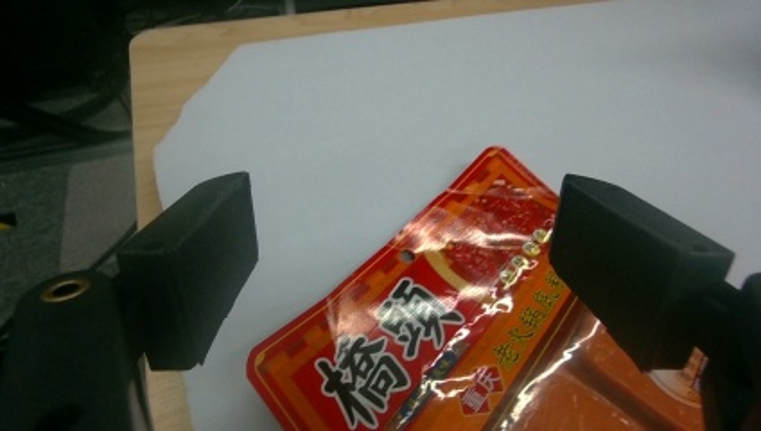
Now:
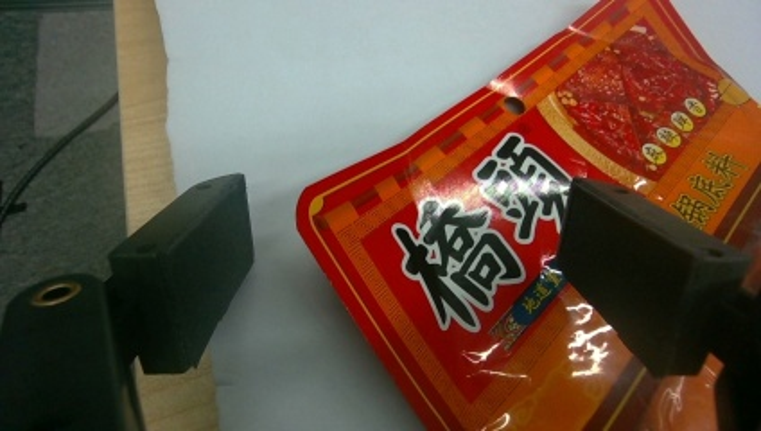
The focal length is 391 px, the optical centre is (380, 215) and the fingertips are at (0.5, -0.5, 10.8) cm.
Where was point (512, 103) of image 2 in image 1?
[406, 254]
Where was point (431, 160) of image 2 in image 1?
[345, 308]
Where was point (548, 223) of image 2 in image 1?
[428, 342]
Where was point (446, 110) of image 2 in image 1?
[357, 268]
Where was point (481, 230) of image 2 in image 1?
[379, 354]
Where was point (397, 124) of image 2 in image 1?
[321, 285]
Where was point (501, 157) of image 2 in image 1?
[395, 297]
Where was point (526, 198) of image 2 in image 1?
[412, 326]
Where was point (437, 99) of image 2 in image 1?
[352, 260]
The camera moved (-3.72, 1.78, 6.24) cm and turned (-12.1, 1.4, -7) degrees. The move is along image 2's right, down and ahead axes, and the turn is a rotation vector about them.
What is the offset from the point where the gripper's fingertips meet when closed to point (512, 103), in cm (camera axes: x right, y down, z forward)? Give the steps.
Same point in image 1: (406, 254)
Lens distortion: small
With the camera's turn undone = (406, 254) rotated by (12.1, -1.4, 7) degrees = (397, 174)
Disparity in x = 397 - 512 = -115 px
Pixels from centre = 397 - 380 = 17 px
Depth = (focal length * move right - pixels from centre * move ahead) / disparity = (391 * (-3.72) - 17 * 6.24) / (-115) = (-1454.52 - 106.08) / (-115) = -1560.6 / (-115) = 13.6 cm
Right of the camera = (x - centre x) * depth / focal length = (512 - 380) * 13.6 / 391 = 4.6 cm
Down from the camera = (y - centre y) * depth / focal length = (103 - 215) * 13.6 / 391 = -3.9 cm
From the fingertips = (right, down, depth) - fingertips = (4.6, -3.9, 13.6) - (0.5, -0.5, 10.8) = (4.1, -3.4, 2.8) cm
Between the fingers? no
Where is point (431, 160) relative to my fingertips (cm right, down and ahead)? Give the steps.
Same point in image 1: (345, 308)
Lens distortion: small
With the camera's turn undone = (345, 308) rotated by (12.1, -1.4, 7) degrees = (331, 219)
Disparity in x = 331 - 431 = -100 px
Pixels from centre = 331 - 380 = -49 px
Depth = (focal length * move right - pixels from centre * move ahead) / disparity = (391 * (-3.72) - (-49) * 6.24) / (-100) = (-1454.52 - (-305.76)) / (-100) = -1148.76 / (-100) = 11.5 cm
Right of the camera = (x - centre x) * depth / focal length = (431 - 380) * 11.5 / 391 = 1.5 cm
Down from the camera = (y - centre y) * depth / focal length = (160 - 215) * 11.5 / 391 = -1.6 cm
From the fingertips = (right, down, depth) - fingertips = (1.5, -1.6, 11.5) - (0.5, -0.5, 10.8) = (1.0, -1.1, 0.7) cm
Between the fingers? maybe
